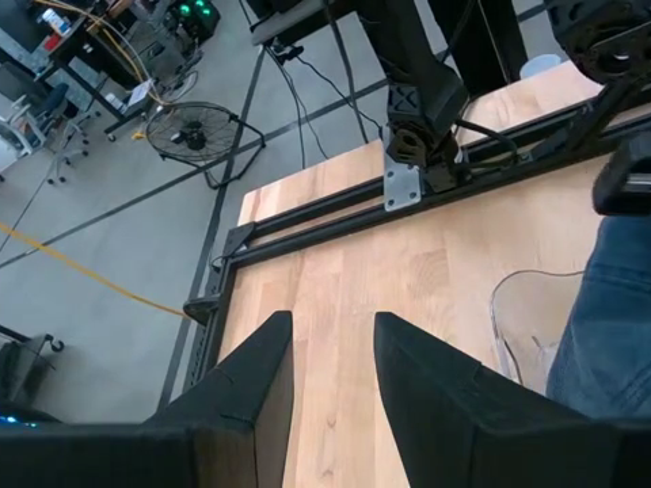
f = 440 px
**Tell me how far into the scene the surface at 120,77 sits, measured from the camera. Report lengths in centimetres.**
about 421.2 centimetres

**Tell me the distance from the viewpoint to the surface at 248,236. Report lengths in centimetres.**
about 74.7 centimetres

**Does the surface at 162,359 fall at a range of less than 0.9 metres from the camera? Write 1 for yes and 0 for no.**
0

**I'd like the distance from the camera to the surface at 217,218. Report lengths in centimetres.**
about 253.0 centimetres

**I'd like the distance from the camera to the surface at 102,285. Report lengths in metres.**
about 2.827 metres

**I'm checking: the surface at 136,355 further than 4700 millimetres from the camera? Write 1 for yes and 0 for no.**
0

